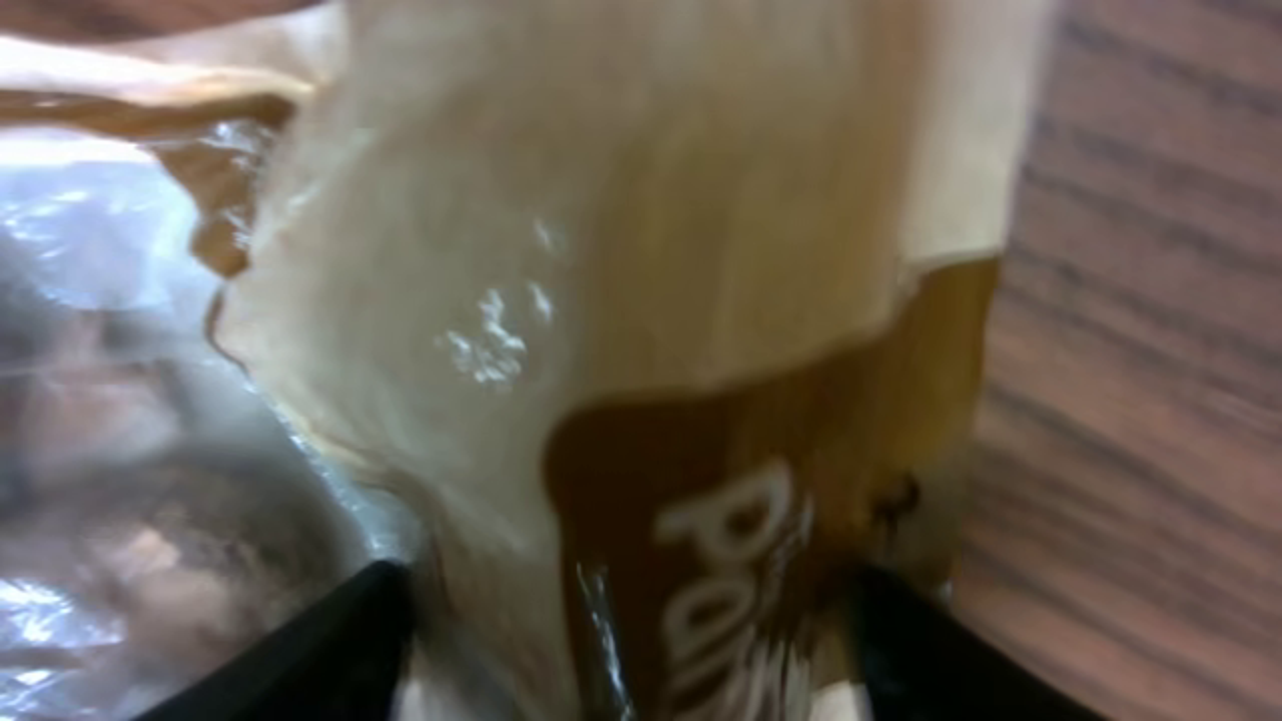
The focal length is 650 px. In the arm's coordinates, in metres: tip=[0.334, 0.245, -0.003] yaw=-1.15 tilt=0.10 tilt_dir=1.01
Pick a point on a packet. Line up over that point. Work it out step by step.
Packet: pixel (611, 269)
Going straight down, the gripper lands at: (634, 595)
Offset right in the image ≈ -0.002 m
Offset up in the image ≈ 0.049 m
Image right, in the arm's axes = (cos(yaw), sin(yaw)) = (cos(-1.15), sin(-1.15)) = (0.408, -0.913)
Image up, in the arm's axes = (-sin(yaw), cos(yaw)) = (0.913, 0.408)
Move = offset right × image right + offset up × image up = -0.002 × (0.408, -0.913) + 0.049 × (0.913, 0.408) = (0.044, 0.022) m
Goal = tip + move = (0.334, 0.245) + (0.044, 0.022) = (0.378, 0.267) m
Length of the move = √(0.044² + 0.022²) = 0.049 m
Lined up to begin with (within 0.02 m)? 0.049 ≥ 0.02, so no
